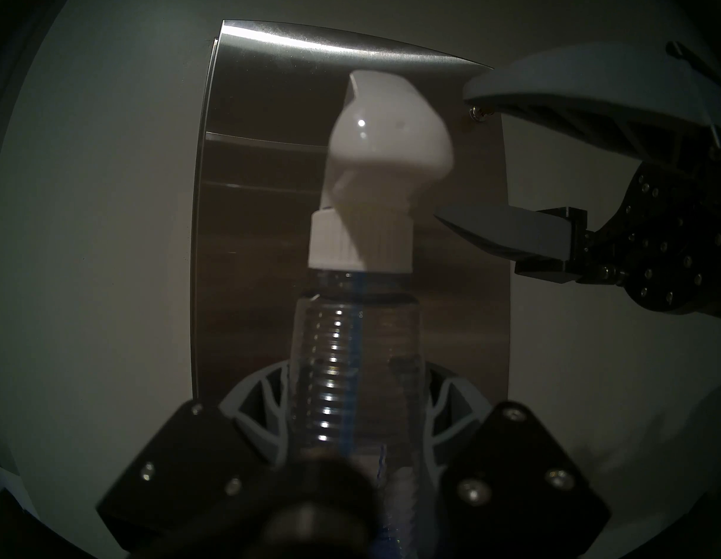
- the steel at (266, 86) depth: 0.237 m
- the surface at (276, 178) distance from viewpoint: 0.240 m
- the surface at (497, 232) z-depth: 0.153 m
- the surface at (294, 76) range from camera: 0.244 m
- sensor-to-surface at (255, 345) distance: 0.234 m
